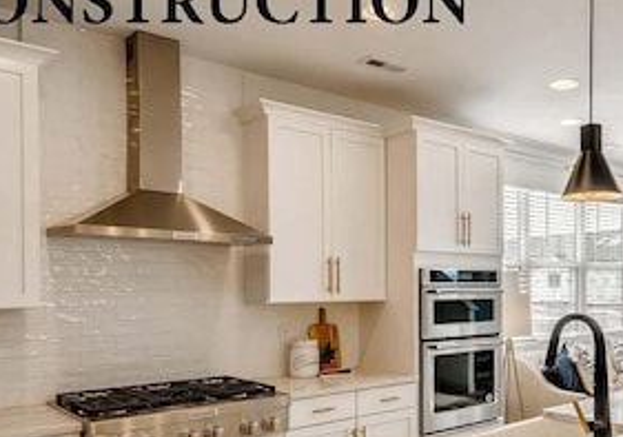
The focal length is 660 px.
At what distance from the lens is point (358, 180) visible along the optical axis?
388cm

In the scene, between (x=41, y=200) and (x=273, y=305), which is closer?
(x=41, y=200)

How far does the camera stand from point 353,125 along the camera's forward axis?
3.89 meters

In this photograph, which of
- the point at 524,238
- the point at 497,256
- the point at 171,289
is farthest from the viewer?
the point at 524,238

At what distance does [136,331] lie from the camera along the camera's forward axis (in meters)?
3.40

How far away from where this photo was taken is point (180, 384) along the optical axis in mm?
3353

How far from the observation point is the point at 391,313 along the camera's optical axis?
12.7 feet

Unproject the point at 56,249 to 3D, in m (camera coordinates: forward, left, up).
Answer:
(3.26, 1.11, -0.17)

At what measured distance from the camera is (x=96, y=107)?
3.42m

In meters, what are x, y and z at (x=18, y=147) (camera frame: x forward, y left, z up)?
(2.95, 1.12, 0.25)

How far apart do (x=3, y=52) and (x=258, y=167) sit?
1.20 m

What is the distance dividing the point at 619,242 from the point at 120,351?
466cm

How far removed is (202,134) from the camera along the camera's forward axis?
12.2ft

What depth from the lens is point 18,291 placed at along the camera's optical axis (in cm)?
287

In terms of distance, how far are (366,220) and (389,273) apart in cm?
35

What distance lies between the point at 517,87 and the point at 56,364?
288 centimetres

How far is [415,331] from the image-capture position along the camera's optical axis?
3.69m

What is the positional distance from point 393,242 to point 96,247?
1.59 meters

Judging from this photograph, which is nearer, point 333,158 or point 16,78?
point 16,78

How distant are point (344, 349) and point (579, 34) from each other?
7.24 feet

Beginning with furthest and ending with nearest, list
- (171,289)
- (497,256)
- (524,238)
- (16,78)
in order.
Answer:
(524,238) → (497,256) → (171,289) → (16,78)

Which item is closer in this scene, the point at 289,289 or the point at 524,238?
the point at 289,289

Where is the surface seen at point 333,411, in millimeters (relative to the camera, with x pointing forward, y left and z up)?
(3326, -121, -1003)
